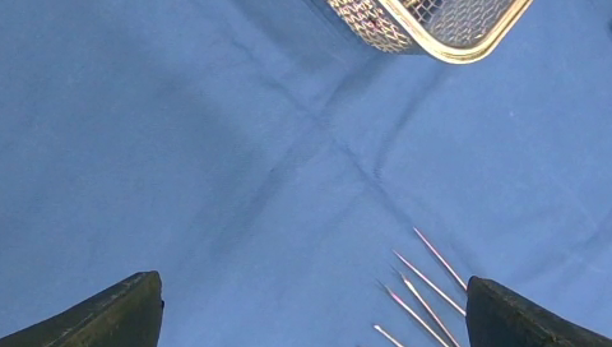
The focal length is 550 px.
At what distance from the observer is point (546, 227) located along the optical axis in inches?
13.50

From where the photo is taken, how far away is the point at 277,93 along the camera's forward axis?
27.9cm

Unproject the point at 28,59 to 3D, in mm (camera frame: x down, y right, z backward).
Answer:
(-49, -119, -244)

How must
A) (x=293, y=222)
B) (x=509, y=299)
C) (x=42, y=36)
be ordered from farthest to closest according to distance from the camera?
(x=293, y=222)
(x=42, y=36)
(x=509, y=299)

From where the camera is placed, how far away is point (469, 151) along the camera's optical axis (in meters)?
0.318

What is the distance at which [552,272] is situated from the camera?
0.350 m

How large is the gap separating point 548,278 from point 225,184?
221 mm

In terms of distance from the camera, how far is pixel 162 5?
0.257m

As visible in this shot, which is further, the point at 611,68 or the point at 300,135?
the point at 611,68

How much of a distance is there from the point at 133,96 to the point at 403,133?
0.140 m

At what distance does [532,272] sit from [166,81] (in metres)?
0.249

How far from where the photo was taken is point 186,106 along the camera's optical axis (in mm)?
266

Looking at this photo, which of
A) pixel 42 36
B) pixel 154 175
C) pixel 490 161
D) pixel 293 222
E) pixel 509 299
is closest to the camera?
pixel 509 299

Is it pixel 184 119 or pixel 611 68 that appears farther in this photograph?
pixel 611 68

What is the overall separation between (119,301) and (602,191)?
1.091ft

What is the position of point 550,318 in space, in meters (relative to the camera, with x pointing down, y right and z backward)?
(0.028, 0.048, -0.104)

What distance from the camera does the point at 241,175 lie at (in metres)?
0.279

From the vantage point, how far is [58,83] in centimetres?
24.8

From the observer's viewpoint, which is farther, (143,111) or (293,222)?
(293,222)

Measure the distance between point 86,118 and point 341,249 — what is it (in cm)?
14.4

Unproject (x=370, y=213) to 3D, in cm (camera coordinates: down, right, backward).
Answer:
(2.3, 3.6, -30.4)

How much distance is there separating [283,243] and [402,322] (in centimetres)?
9.1

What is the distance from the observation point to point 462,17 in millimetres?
268
